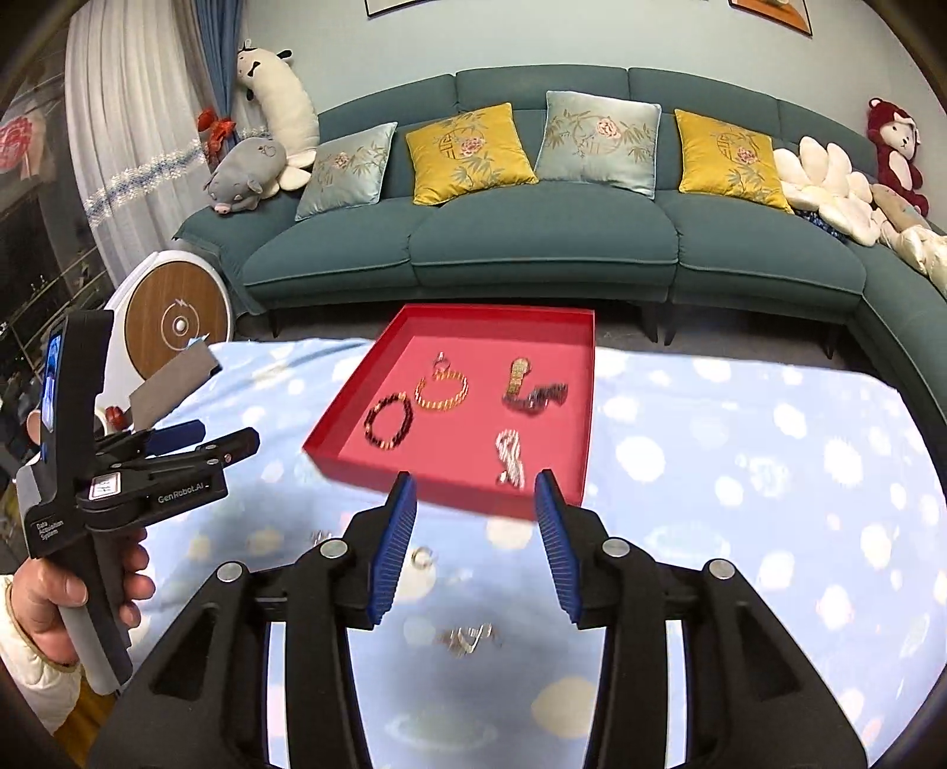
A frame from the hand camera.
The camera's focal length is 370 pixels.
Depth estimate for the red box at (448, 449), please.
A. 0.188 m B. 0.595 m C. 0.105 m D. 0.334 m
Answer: D
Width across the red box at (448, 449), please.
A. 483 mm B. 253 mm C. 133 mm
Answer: B
